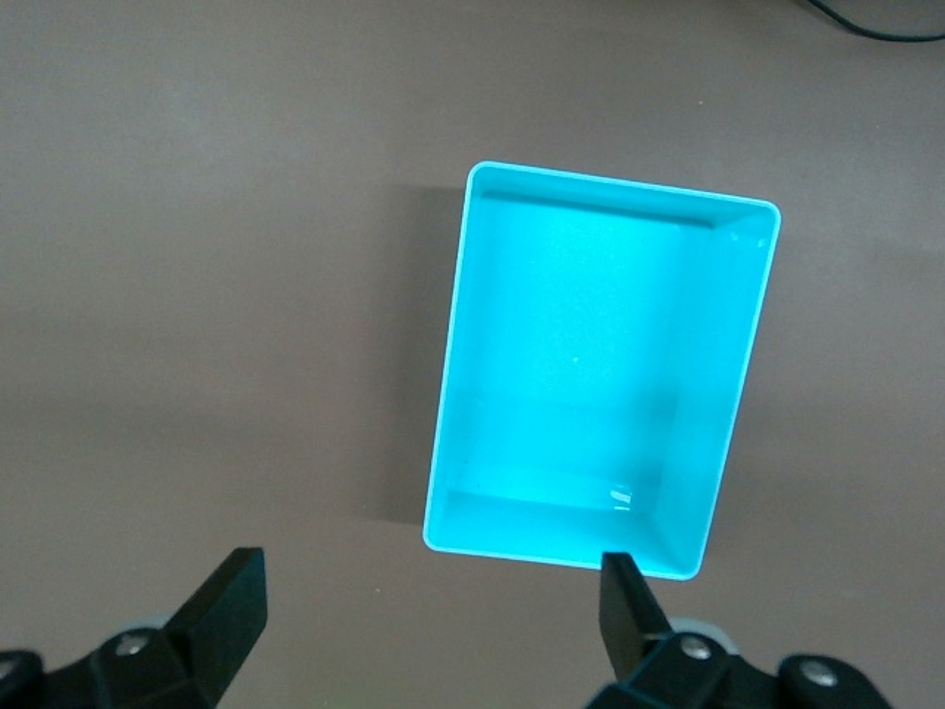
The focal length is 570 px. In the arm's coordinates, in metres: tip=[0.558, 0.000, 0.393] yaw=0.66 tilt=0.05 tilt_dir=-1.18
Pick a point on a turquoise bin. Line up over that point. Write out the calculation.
Turquoise bin: at (609, 294)
Spot straight below the gripper: (466, 350)
Gap right in the picture ≈ 0.137 m
Gap up in the picture ≈ 0.052 m
Picture right, in the arm's axes = (cos(yaw), sin(yaw)) = (cos(0.66), sin(0.66)) = (0.790, 0.613)
Picture up, in the arm's axes = (-sin(yaw), cos(yaw)) = (-0.613, 0.790)
Move = gap right × picture right + gap up × picture up = 0.137 × (0.790, 0.613) + 0.052 × (-0.613, 0.790) = (0.076, 0.125) m
Target = tip + move = (0.558, 0.000) + (0.076, 0.125) = (0.634, 0.125) m
Distance to move = √(0.076² + 0.125²) = 0.146 m
Lined up already (within 0.02 m)? 0.146 ≥ 0.02, so no
